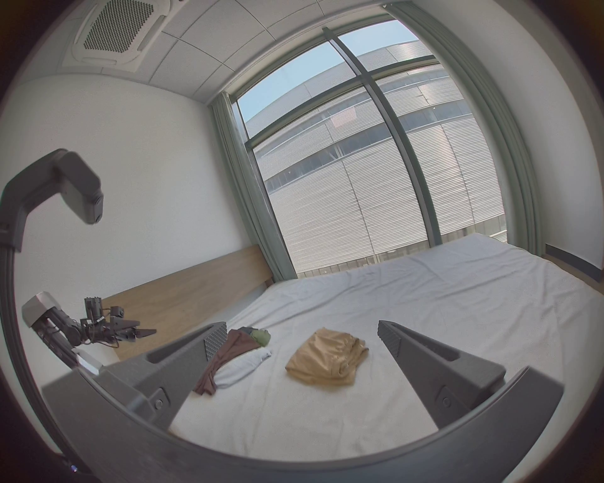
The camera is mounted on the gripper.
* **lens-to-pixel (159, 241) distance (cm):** 93.3
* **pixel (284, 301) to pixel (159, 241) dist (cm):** 101.2
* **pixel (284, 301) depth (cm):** 116.0
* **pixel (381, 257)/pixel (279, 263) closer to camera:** pixel (381, 257)
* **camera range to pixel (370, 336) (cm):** 53.1
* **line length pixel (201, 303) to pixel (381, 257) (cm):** 150.0
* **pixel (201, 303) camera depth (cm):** 101.3
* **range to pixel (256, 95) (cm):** 160.9
